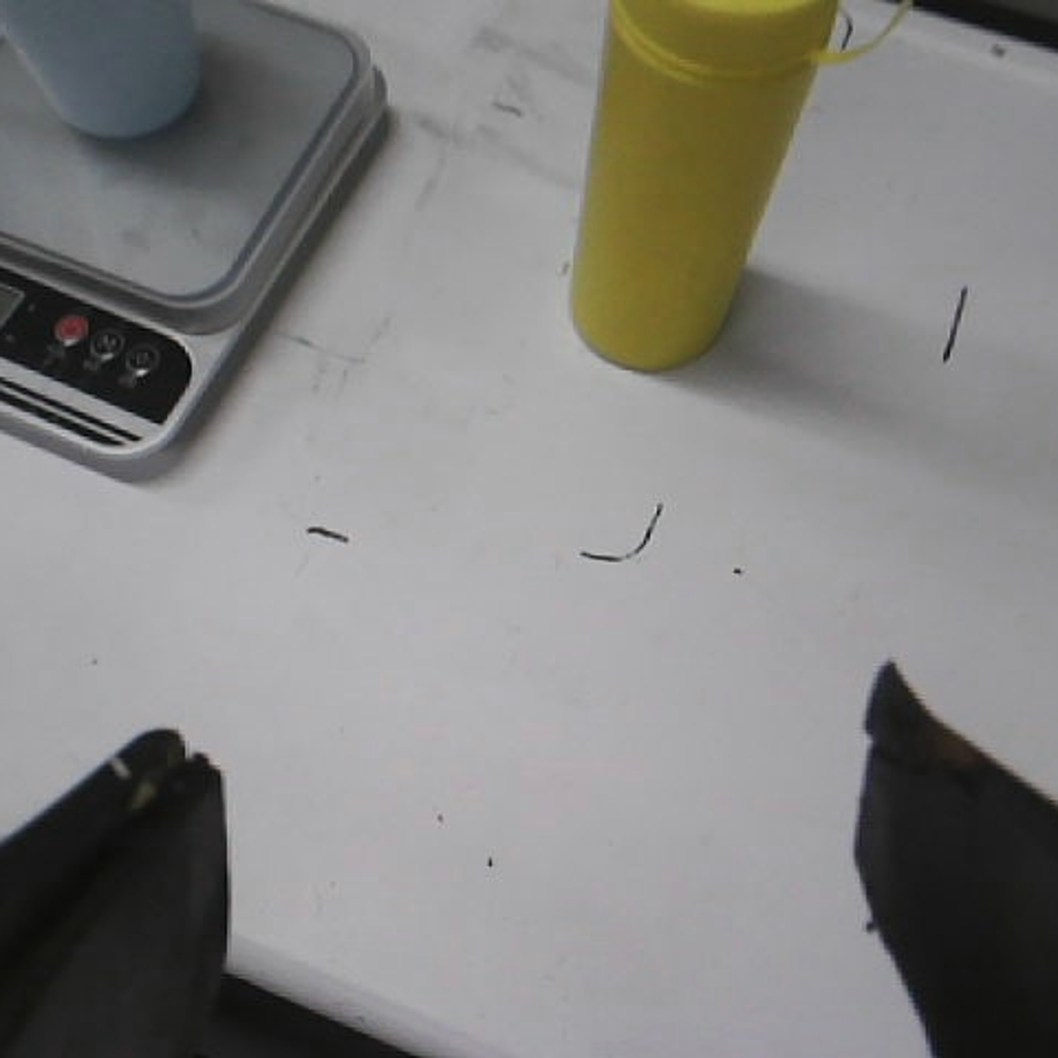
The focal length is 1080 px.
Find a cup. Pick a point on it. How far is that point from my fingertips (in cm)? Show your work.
Where the fingertips would meet: at (541, 801), depth ~ 11.7 cm
Cup: at (115, 65), depth ~ 37.0 cm
Ahead = object depth - fingertip depth = 37.0 - 11.7 = 25.3 cm
Right of the fingertips ~ -13.7 cm
Down from the fingertips ~ -18.0 cm
Straight-line distance = sqrt(ahead**2 + right**2 + down**2) = sqrt(25.3**2 + (-13.7)**2 + (-18.0)**2) = 33.9 cm
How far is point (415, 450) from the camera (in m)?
0.403
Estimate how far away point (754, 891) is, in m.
0.341
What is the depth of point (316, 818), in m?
0.345
